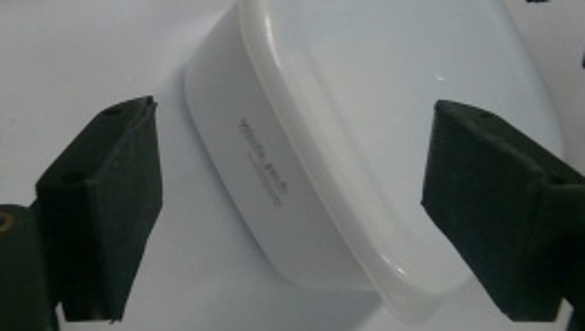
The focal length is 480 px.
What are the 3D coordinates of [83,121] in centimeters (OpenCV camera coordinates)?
(-6.9, -1.5, 15.4)

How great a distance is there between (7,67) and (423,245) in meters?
0.14

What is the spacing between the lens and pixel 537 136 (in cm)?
18.6

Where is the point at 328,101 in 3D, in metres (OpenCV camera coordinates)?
(0.009, -0.018, 0.131)

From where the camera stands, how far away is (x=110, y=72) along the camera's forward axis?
163 millimetres

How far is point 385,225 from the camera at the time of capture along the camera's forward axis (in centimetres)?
13.2

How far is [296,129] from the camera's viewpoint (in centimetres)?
12.9

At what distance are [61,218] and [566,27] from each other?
0.41 m

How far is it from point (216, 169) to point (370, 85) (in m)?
0.07

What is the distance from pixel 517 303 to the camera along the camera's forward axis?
0.08 metres

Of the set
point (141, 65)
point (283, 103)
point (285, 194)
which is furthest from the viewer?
point (141, 65)

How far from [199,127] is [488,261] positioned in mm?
112

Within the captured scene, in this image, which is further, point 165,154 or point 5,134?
point 165,154

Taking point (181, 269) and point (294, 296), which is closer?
point (181, 269)

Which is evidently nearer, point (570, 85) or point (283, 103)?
point (283, 103)

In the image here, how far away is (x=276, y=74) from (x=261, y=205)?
0.173 feet

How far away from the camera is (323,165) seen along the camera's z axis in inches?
5.08

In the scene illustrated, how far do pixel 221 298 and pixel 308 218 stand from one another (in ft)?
0.15

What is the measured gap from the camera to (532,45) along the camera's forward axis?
13.41 inches

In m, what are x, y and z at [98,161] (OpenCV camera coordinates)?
(-0.031, -0.001, 0.076)

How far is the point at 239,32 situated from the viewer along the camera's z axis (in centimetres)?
13.4

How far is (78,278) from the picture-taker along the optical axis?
0.07 meters

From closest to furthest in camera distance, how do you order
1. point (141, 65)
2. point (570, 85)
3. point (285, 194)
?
1. point (285, 194)
2. point (141, 65)
3. point (570, 85)
